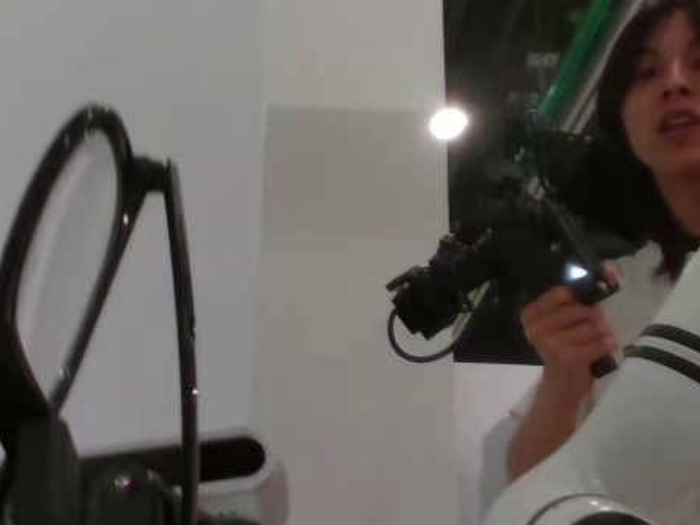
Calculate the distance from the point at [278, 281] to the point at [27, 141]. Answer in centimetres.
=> 112.6 cm
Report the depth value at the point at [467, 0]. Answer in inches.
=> 177.8 in
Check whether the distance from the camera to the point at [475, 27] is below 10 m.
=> yes
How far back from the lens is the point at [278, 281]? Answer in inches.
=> 79.5 in
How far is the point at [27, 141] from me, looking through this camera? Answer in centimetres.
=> 91.8 cm
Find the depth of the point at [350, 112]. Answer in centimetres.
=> 220.2 cm
